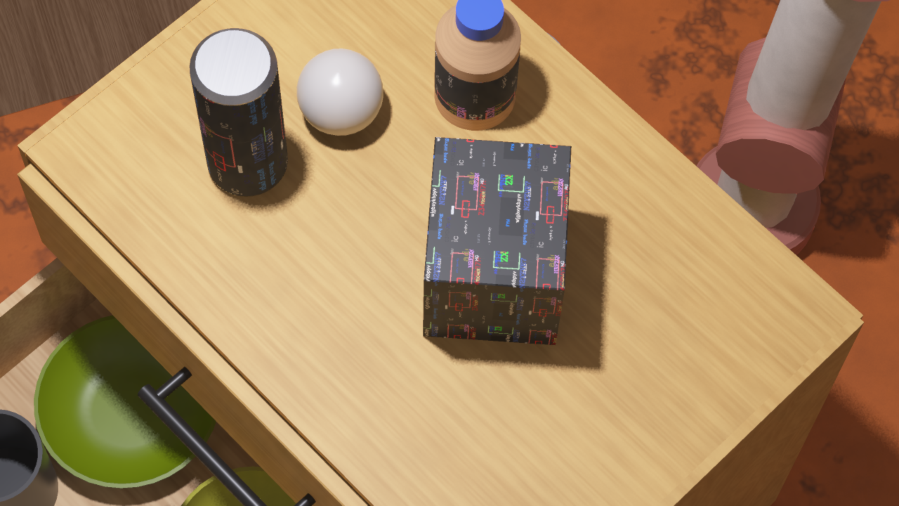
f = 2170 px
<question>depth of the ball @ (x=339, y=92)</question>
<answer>1.4 m</answer>
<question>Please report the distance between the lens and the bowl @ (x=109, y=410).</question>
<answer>1.6 m</answer>
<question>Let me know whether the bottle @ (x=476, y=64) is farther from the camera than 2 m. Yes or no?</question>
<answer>no</answer>
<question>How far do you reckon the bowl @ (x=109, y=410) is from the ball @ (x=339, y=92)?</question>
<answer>0.4 m</answer>
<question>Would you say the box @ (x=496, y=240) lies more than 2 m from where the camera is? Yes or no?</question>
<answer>no</answer>
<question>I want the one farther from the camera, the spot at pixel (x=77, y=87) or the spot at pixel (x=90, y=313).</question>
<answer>the spot at pixel (x=77, y=87)</answer>
